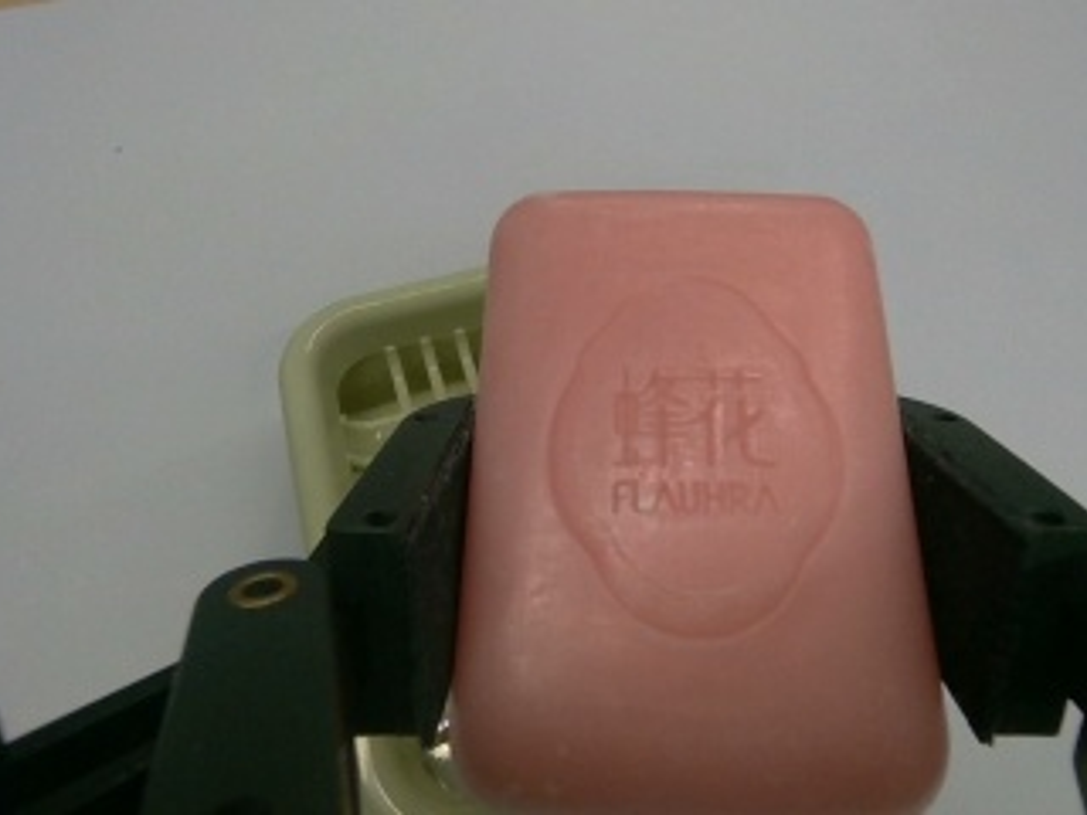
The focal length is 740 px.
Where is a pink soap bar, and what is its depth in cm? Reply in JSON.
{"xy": [701, 667], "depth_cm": 7.3}
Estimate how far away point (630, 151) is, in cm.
25.3
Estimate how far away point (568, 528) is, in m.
0.079
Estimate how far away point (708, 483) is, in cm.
8.0
